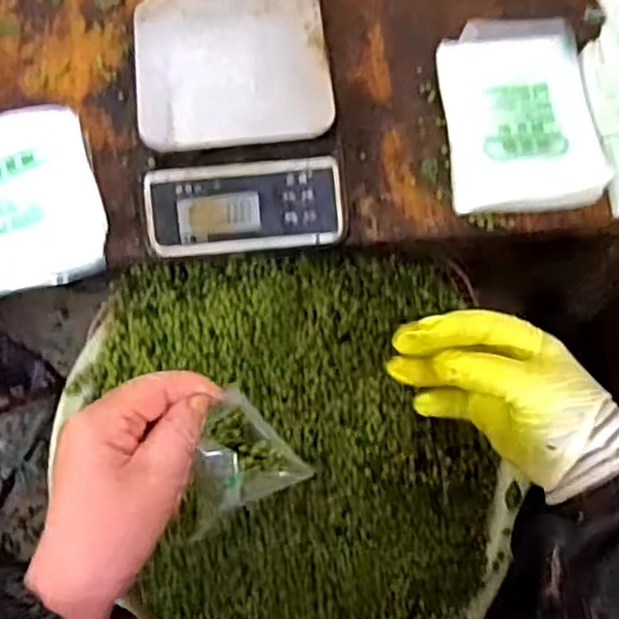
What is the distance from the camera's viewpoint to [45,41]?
2.041ft

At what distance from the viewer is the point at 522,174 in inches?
21.60

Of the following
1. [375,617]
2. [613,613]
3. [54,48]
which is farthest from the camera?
[54,48]

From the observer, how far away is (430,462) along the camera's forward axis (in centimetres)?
56.3

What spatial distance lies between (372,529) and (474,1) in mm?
455

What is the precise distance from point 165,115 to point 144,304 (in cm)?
15.9

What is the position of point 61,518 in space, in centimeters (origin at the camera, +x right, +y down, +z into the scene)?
(-11.3, 9.6, 32.3)

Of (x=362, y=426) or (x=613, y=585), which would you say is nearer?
(x=613, y=585)

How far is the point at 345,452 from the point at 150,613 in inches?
7.69

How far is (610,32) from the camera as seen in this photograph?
0.534 metres

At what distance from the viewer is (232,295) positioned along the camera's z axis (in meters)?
0.576

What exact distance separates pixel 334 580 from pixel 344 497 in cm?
6.4

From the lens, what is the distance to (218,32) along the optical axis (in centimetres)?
56.0

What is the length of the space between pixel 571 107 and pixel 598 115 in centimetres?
2.7

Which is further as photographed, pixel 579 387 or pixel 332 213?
pixel 332 213

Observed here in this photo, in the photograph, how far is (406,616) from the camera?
1.748 ft

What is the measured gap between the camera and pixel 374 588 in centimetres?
53.5

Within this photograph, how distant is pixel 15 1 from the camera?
2.082ft

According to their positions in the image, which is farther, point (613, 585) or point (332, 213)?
point (332, 213)

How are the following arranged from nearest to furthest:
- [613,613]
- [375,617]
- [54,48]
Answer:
[613,613] → [375,617] → [54,48]

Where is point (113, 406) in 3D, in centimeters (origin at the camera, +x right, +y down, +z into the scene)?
(-9.4, 4.7, 34.3)

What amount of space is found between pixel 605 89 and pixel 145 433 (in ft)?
1.471

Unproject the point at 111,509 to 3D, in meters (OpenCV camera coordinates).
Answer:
(-0.090, 0.091, 0.321)
